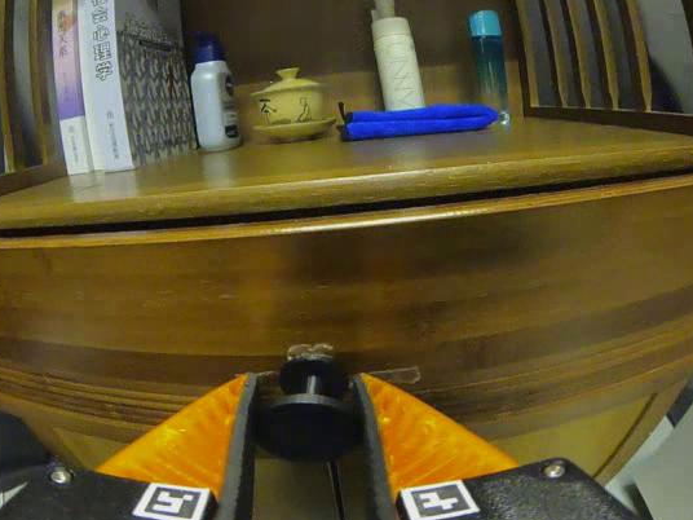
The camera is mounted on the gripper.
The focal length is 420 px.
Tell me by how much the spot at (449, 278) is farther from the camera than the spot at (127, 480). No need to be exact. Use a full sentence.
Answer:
The front-to-back separation from the spot at (127, 480) back to the spot at (449, 278) is 3 inches.
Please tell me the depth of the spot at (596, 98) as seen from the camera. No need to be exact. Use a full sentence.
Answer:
The distance between the camera and the spot at (596, 98) comes out to 13 inches.
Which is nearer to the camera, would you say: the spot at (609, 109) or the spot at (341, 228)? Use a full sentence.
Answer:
Of the spot at (341, 228) and the spot at (609, 109), the one nearer the lens is the spot at (341, 228).
